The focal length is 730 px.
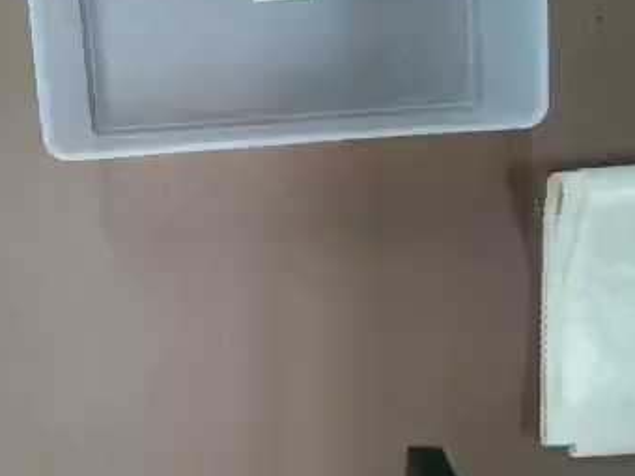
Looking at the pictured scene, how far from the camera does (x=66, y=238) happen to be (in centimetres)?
55.5

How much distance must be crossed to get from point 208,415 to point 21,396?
15.4cm

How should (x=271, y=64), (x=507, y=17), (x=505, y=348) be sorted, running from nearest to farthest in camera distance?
(x=507, y=17)
(x=271, y=64)
(x=505, y=348)

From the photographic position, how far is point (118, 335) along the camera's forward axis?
1.880 ft

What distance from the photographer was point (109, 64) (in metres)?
0.539

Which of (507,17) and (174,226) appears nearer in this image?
(507,17)

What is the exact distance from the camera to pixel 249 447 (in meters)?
0.601

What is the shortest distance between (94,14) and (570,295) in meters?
0.434

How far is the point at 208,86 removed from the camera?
55.0 cm

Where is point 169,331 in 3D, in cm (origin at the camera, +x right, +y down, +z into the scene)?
(-12.0, 7.5, 57.7)

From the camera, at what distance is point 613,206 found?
0.593m

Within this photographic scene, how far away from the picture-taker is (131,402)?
22.98 inches

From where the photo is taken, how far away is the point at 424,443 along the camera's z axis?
61.7 centimetres

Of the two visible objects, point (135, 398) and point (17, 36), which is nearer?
point (17, 36)

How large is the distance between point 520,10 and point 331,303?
0.840 ft

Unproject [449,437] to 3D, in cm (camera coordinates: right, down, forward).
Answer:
(10.7, 16.5, 61.9)

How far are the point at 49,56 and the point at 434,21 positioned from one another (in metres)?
0.289
